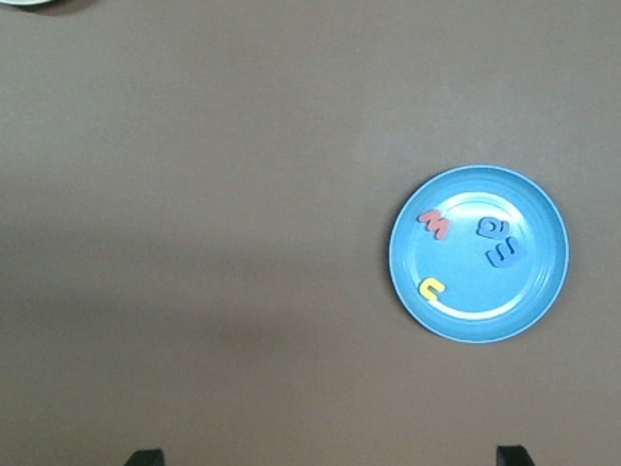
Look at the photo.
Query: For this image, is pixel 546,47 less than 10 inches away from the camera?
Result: no
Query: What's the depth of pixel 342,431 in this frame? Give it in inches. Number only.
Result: 25.7
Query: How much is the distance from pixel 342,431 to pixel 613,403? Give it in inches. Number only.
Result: 12.6
